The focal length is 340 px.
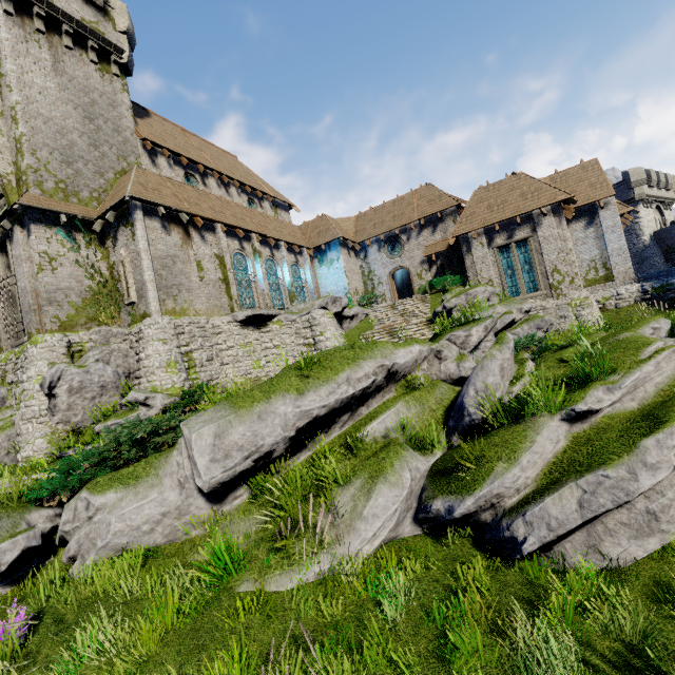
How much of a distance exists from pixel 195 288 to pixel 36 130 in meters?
10.00

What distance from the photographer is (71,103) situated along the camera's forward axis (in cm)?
1762

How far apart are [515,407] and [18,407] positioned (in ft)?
61.7

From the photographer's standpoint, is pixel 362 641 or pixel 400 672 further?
pixel 362 641

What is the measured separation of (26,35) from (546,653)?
28.4m

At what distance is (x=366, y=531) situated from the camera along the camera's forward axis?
617 cm

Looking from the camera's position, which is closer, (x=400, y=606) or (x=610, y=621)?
(x=610, y=621)

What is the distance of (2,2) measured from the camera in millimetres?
15750

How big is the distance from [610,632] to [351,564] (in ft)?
11.6

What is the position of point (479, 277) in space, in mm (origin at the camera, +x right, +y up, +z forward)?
(9464, 3975, 22516)

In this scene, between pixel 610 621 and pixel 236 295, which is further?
pixel 236 295

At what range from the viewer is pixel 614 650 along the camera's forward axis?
379 centimetres

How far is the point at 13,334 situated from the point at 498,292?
24580 mm

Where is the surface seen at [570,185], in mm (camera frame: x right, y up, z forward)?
(15784, 10344, 22906)

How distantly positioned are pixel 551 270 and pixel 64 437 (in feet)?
83.6

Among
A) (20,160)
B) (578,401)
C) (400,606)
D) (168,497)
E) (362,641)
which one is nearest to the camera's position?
(362,641)

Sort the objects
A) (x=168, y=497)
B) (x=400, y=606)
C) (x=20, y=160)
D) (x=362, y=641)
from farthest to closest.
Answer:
(x=20, y=160)
(x=168, y=497)
(x=400, y=606)
(x=362, y=641)

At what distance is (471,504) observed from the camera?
5.53m

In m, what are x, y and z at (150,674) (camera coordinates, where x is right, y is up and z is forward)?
(-2.35, -4.24, 4.24)

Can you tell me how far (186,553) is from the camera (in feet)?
22.1

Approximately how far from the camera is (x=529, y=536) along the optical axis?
16.2 ft

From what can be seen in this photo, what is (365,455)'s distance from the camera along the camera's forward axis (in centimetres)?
763

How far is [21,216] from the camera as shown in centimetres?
1528
